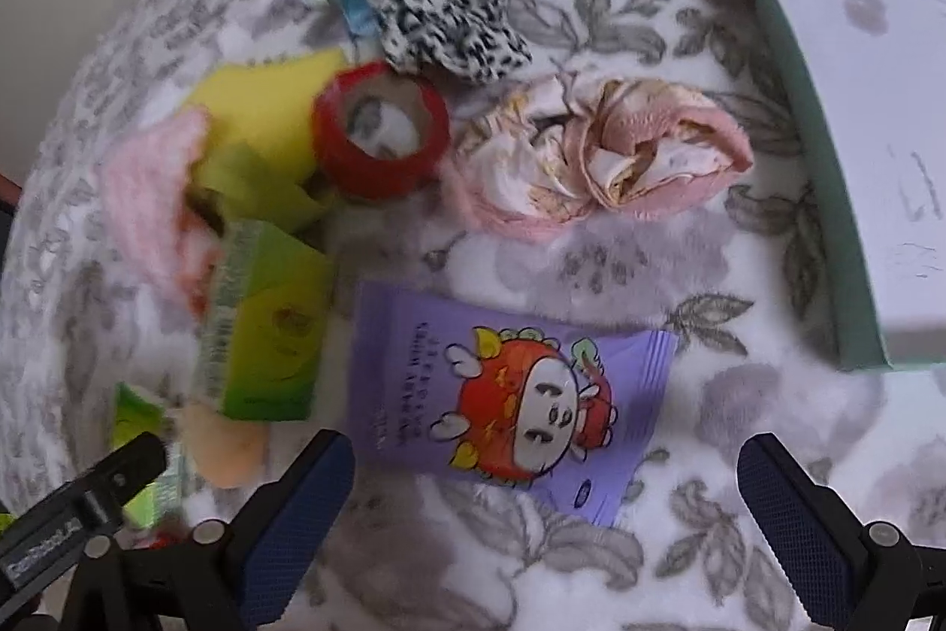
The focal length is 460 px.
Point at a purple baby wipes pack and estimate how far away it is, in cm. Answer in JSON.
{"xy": [456, 391], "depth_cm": 13.6}
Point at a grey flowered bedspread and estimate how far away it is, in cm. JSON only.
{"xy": [448, 615], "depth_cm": 13.2}
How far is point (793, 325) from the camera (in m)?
0.138
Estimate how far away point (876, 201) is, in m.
0.139
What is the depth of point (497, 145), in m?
0.143
